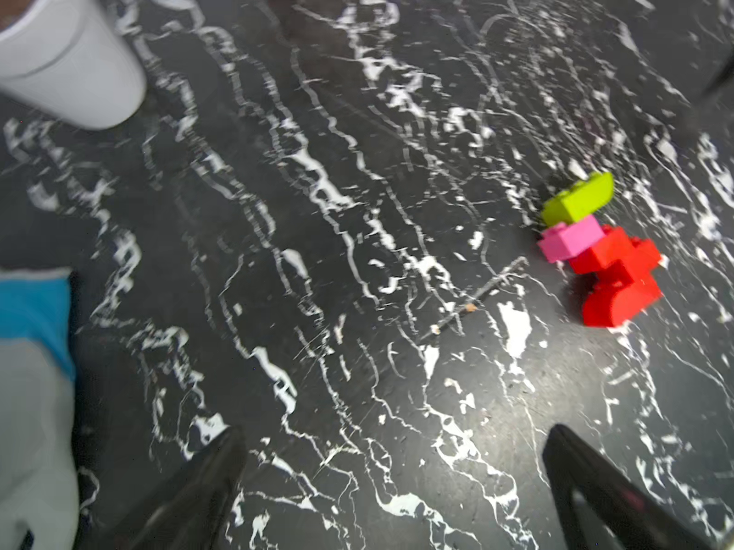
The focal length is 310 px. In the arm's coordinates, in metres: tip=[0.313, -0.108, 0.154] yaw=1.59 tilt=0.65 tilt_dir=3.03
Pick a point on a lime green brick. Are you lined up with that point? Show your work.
Lime green brick: pixel (580, 201)
Going straight down, the gripper lands at: (379, 373)
Offset right in the image ≈ 0.151 m
Offset up in the image ≈ 0.120 m
Image right, in the arm's axes = (cos(yaw), sin(yaw)) = (cos(1.59), sin(1.59)) = (-0.019, 1.000)
Image up, in the arm's axes = (-sin(yaw), cos(yaw)) = (-1.000, -0.019)
Move = offset right × image right + offset up × image up = 0.151 × (-0.019, 1.000) + 0.120 × (-1.000, -0.019) = (-0.123, 0.149) m
Target = tip + move = (0.313, -0.108) + (-0.123, 0.149) = (0.190, 0.041) m
Length of the move = √((-0.123)² + 0.149²) = 0.193 m
Lined up (within 0.02 m)? 0.193 ≥ 0.02, so no
